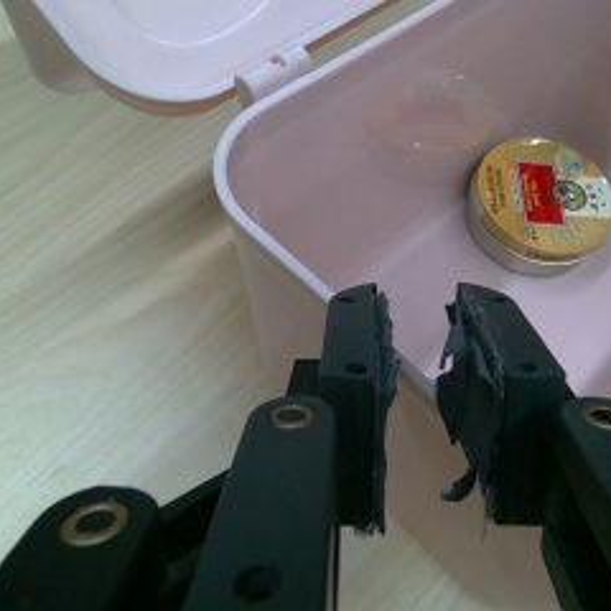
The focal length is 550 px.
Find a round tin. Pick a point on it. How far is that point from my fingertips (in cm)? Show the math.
Where the fingertips would meet: at (418, 342), depth: about 11.4 cm
Round tin: at (540, 199), depth: about 26.4 cm
Ahead = object depth - fingertip depth = 26.4 - 11.4 = 15.0 cm
Right of the fingertips: about 7.2 cm
Down from the fingertips: about -5.8 cm
Straight-line distance = sqrt(ahead^2 + right^2 + down^2) = sqrt(15.0^2 + 7.2^2 + (-5.8)^2) = 17.6 cm
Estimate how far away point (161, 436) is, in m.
0.22
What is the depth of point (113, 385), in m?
0.23
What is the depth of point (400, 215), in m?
0.26
